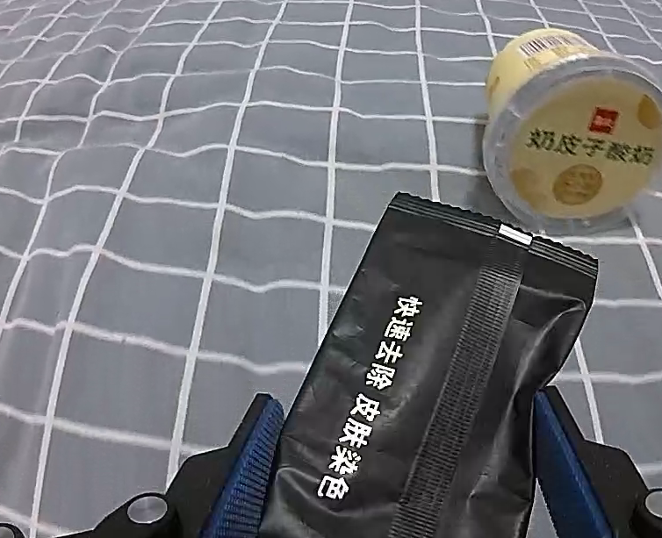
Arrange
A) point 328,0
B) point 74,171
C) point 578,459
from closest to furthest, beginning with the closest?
1. point 578,459
2. point 74,171
3. point 328,0

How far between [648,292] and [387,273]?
0.475 feet

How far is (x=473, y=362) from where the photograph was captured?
11.6cm

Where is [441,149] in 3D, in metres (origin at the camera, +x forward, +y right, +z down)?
(0.262, 0.054, -0.060)

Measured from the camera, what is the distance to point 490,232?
0.135m

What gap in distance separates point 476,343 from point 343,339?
0.098ft

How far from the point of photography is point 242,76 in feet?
0.981

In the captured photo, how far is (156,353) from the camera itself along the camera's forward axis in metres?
0.187

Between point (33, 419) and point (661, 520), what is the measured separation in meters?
0.191

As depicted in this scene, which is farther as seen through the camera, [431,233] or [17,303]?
[17,303]

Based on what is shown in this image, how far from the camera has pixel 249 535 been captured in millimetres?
89

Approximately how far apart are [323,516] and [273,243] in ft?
0.465

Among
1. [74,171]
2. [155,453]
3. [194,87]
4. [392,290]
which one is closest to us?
[392,290]

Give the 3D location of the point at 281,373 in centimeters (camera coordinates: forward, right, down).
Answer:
(18.7, -1.8, 3.6)

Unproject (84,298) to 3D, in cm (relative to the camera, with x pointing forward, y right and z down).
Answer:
(19.9, -9.8, 1.1)

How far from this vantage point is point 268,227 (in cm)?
23.0

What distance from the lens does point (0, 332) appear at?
0.193 m

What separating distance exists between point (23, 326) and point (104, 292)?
0.039 m

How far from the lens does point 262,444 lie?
0.099 metres

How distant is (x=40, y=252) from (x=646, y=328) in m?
0.262

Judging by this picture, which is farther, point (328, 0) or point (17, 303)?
point (328, 0)

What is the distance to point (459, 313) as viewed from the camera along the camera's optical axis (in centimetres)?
12.3

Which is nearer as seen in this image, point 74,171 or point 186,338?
point 186,338
